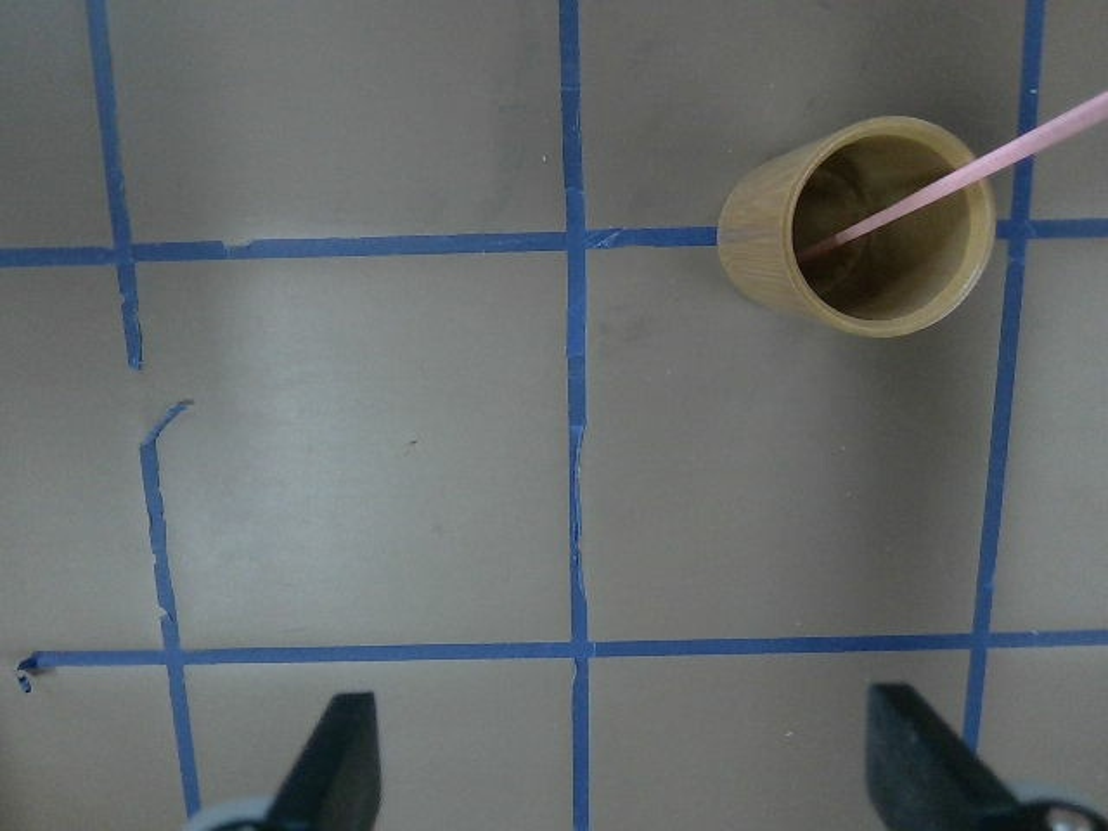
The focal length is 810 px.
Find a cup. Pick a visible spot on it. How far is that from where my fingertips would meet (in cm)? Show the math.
Where the fingertips would meet: at (616, 705), depth: about 16.0 cm
Cup: at (894, 281), depth: about 37.8 cm
Forward = object depth - fingertip depth = 37.8 - 16.0 = 21.8 cm
Right of the fingertips: about 14.6 cm
Down from the fingertips: about -12.1 cm
Total distance = sqrt(forward^2 + right^2 + down^2) = sqrt(21.8^2 + 14.6^2 + (-12.1)^2) = 28.9 cm
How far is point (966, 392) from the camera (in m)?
0.45
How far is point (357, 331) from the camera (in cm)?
44.5
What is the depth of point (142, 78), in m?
0.42
